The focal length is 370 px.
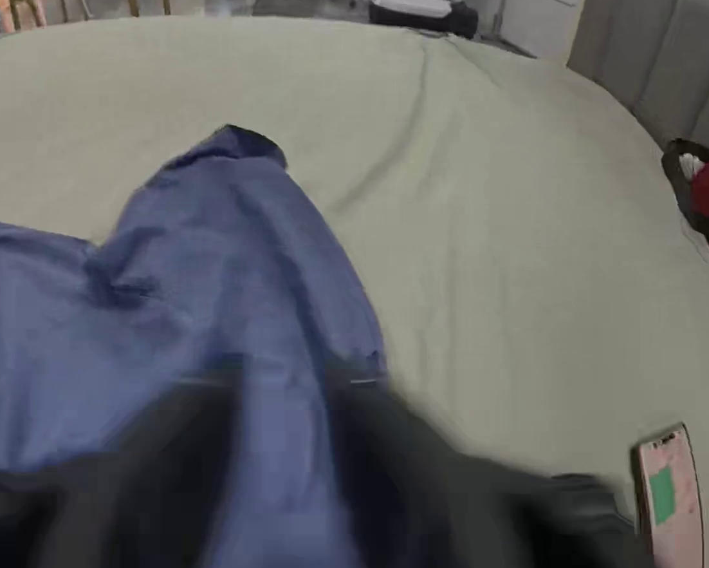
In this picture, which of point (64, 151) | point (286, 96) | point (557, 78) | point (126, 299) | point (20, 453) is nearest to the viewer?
point (20, 453)

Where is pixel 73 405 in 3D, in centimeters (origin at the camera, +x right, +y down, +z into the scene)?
(-13.9, 7.2, 14.7)

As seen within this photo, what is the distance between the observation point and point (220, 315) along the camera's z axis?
7.15 inches

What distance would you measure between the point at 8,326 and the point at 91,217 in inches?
4.58

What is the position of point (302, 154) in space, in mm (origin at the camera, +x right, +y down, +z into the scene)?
(-50, -126, 339)

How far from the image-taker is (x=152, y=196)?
23.8 centimetres

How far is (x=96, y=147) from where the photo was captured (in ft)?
0.967

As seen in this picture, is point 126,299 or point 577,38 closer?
point 126,299

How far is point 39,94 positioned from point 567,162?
0.771 m

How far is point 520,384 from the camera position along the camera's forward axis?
0.761 feet

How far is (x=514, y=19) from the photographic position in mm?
2241

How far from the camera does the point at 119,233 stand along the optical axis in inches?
8.42

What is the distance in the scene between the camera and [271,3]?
2550 millimetres

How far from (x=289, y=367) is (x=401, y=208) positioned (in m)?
0.198

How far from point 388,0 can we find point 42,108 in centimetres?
215.1

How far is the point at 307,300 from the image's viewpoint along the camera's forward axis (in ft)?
0.702

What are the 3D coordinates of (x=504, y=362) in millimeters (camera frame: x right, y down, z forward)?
(104, 56, 241)

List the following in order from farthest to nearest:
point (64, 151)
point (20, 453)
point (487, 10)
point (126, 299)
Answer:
point (487, 10) > point (64, 151) > point (126, 299) > point (20, 453)

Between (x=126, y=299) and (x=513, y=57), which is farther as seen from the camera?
(x=513, y=57)

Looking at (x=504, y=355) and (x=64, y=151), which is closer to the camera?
(x=504, y=355)

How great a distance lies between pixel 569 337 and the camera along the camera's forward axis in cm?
26.1

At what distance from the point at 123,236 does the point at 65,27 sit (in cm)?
93.3

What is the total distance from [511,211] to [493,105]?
262mm
